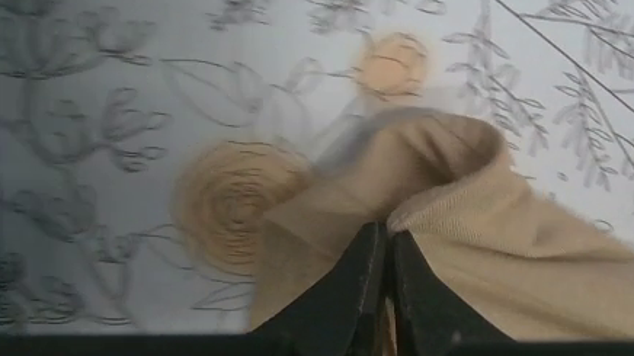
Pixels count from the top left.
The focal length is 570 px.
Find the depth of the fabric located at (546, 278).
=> 176 millimeters
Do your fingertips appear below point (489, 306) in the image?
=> No
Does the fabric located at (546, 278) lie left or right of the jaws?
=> Right
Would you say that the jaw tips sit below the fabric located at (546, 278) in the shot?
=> No
